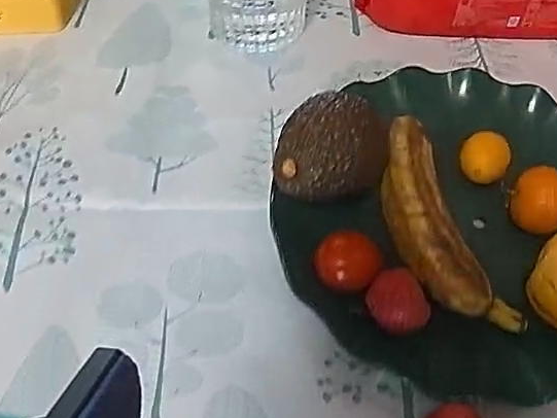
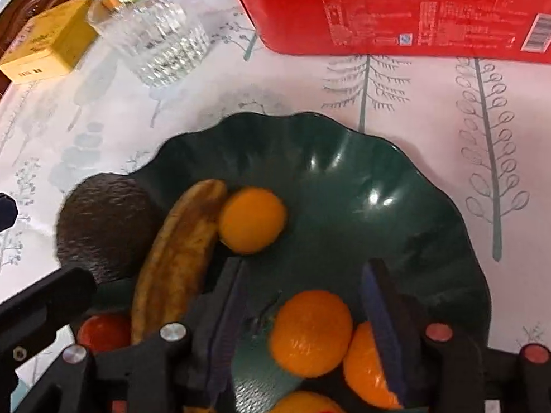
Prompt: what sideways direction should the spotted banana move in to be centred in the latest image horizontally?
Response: right

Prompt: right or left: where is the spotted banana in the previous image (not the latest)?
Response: right

